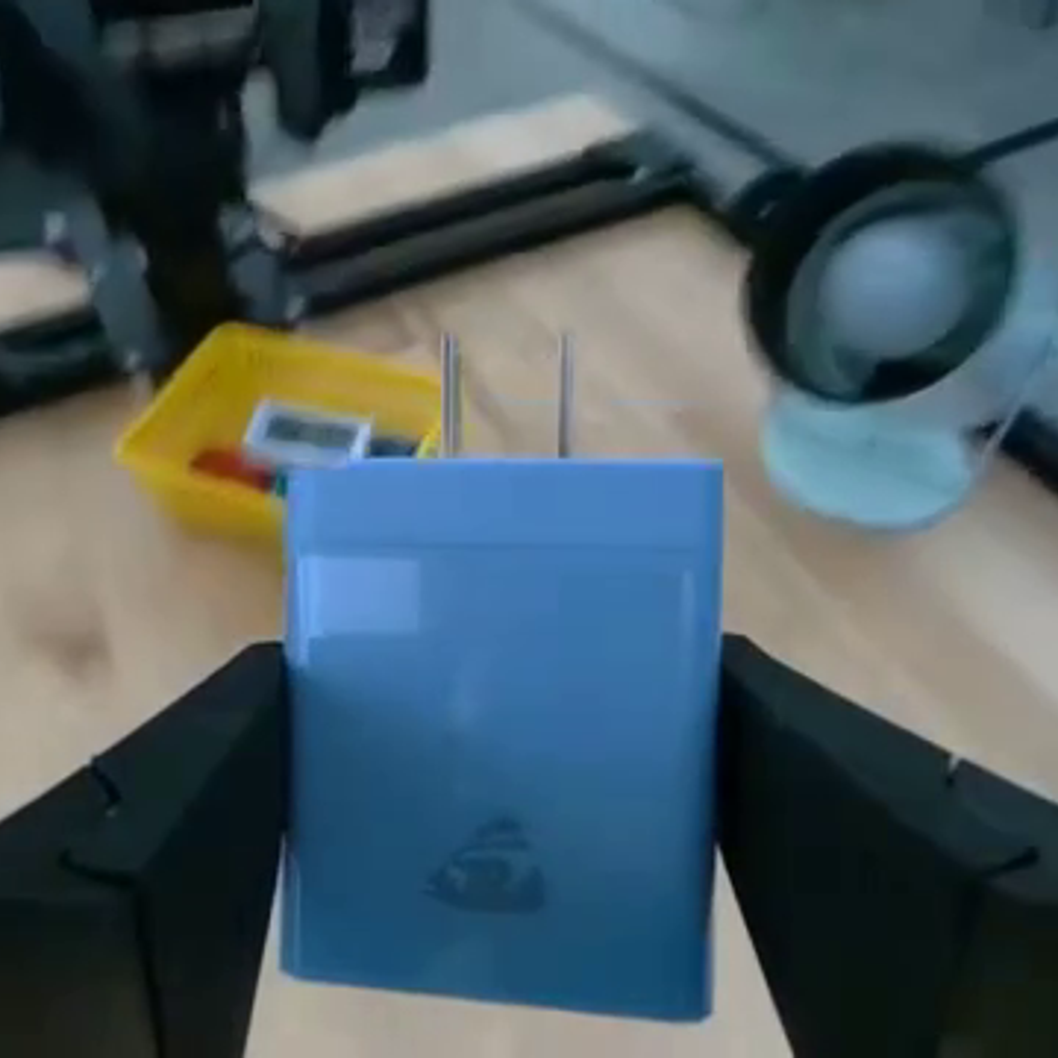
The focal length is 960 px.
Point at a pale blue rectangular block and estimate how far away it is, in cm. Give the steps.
Location: (504, 721)
Opposite edges: (497, 1001), (505, 460)
Apparent span = sqrt((505 - 497)**2 + (1001 - 460)**2) = 541 px
Real span ~ 5.2 cm
Depth = focal length * real span / apparent span = 960 * 5.2 / 541 = 9.2 cm
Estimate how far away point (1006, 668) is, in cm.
43.5
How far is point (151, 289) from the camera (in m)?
0.595
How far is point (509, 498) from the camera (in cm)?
9.1
